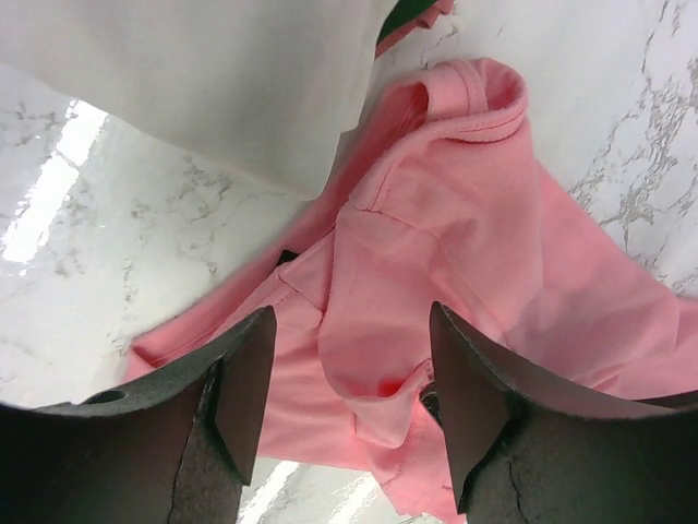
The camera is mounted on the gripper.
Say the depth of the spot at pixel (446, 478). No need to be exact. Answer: Maybe 25 centimeters.
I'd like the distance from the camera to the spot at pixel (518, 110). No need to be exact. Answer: Roughly 14 centimeters from the viewpoint.
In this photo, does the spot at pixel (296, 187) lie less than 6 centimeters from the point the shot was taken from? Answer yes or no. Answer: no
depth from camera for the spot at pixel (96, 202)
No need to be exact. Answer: It's roughly 15 centimeters from the lens.
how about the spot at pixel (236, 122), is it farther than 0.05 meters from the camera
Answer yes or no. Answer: yes
